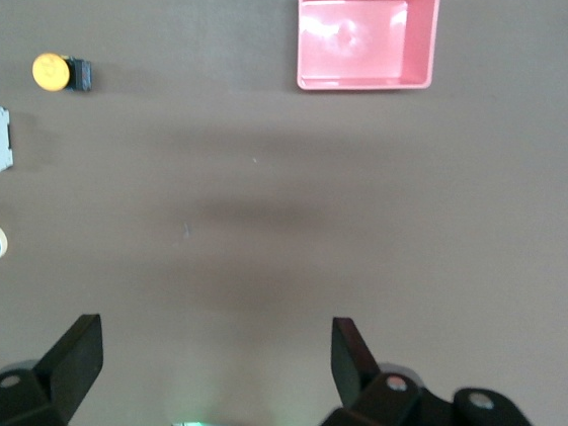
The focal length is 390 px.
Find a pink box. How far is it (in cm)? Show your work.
Position in the image: (367, 30)
Endpoints: (299, 33), (434, 33)
Span in the image = 434 - 299 = 135 px
True span ≈ 15.1 cm
Distance = focal length * true span / span in the image = 390 * 15.1 / 135 = 43.6 cm
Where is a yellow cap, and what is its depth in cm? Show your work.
Position in the image: (52, 72)
Endpoints: (32, 71), (69, 71)
Span in the image = 69 - 32 = 37 px
True span ≈ 3.9 cm
Distance = focal length * true span / span in the image = 390 * 3.9 / 37 = 41.1 cm
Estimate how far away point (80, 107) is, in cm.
51.0
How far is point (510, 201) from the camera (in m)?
0.530
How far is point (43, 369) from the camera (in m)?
0.114
